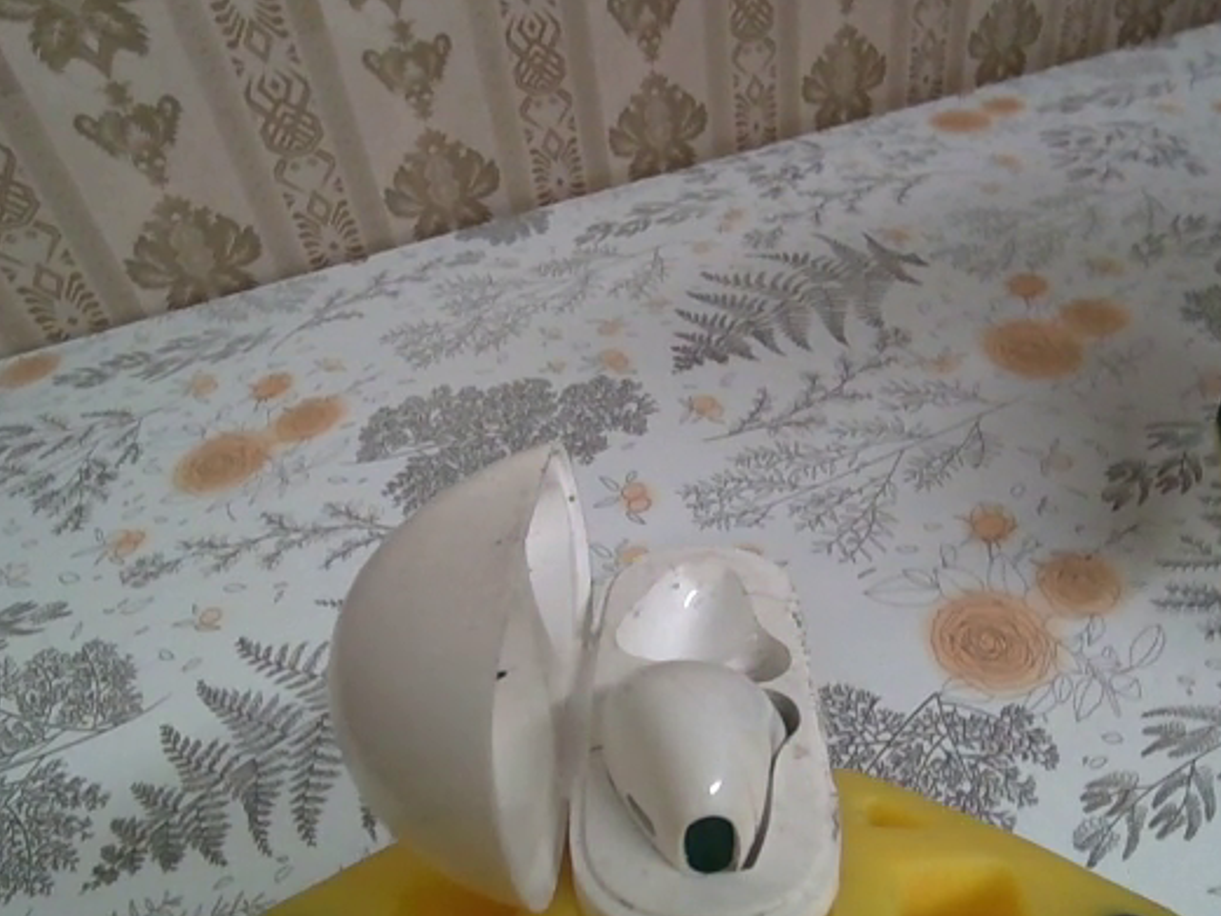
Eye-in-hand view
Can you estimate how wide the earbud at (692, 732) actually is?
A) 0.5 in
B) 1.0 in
A
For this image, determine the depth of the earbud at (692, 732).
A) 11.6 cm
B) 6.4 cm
B
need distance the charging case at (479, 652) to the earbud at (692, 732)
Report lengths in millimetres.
16 mm.
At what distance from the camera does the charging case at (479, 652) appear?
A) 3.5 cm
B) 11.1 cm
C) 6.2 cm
C
